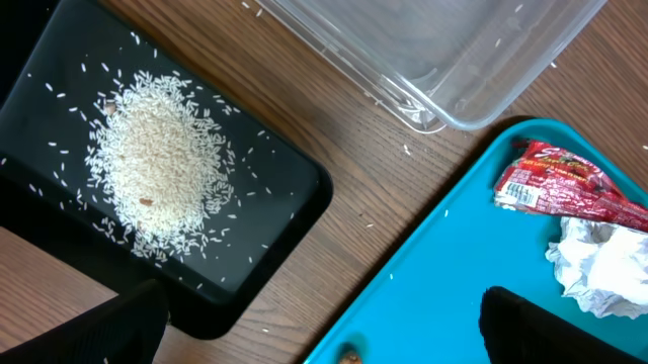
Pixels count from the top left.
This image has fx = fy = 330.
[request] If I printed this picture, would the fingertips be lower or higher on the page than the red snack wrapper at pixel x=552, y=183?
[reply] The fingertips are lower in the picture.
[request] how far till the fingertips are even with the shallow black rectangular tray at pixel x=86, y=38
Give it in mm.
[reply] Roughly 208 mm ahead of the tips.
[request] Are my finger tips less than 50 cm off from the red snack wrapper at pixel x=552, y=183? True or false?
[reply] true
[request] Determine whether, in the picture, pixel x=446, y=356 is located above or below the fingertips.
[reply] In the picture, pixel x=446, y=356 is below the fingertips.
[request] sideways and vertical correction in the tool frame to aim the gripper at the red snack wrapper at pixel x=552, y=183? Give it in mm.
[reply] Aligning the claw with the red snack wrapper at pixel x=552, y=183 in gripper coordinates takes 190 mm to the right and 47 mm down.
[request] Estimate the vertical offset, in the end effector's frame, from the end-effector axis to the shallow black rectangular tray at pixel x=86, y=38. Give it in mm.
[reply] For the arm to point straight at the shallow black rectangular tray at pixel x=86, y=38, its up/down shift in the gripper's own frame is 62 mm up.
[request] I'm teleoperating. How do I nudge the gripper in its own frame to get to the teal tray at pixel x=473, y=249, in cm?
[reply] Measured from the fingertips in the tool frame, the teal tray at pixel x=473, y=249 lies 14.1 cm to the right, 12.0 cm down and 18.1 cm forward.
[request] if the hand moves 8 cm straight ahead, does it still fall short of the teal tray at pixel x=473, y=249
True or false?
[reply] true
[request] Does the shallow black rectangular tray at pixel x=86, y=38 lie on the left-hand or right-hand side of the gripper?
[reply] left
